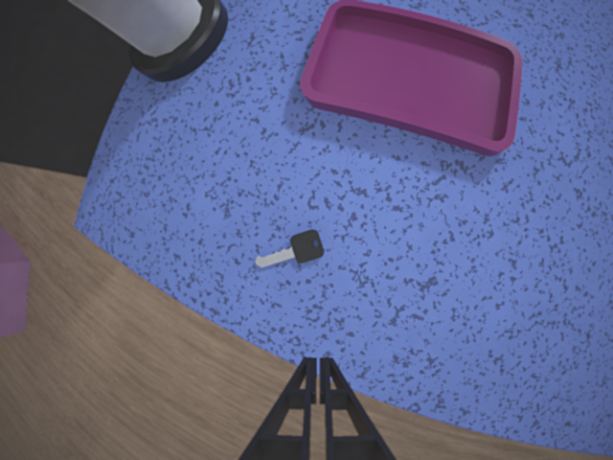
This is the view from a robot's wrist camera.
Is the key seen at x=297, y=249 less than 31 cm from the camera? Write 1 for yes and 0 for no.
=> 1
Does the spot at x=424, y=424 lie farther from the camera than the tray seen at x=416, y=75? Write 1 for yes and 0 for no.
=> 1
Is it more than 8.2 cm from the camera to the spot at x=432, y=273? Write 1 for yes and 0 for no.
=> 1
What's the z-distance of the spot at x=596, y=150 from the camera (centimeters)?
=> That's 15.2 cm.
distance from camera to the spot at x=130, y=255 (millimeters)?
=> The spot at x=130, y=255 sits about 224 mm away.
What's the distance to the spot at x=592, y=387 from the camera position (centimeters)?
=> Depth: 14.8 cm.
